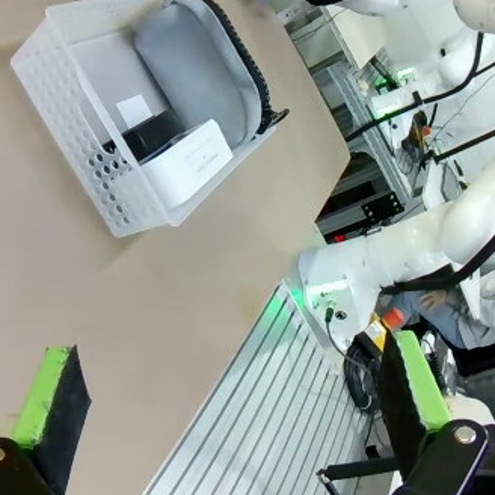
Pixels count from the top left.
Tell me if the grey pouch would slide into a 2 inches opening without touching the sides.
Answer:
no
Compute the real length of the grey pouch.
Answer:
around 7.2 inches
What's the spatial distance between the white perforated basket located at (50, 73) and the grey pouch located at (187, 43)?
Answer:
around 8.1 inches
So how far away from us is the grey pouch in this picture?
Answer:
around 24.0 inches
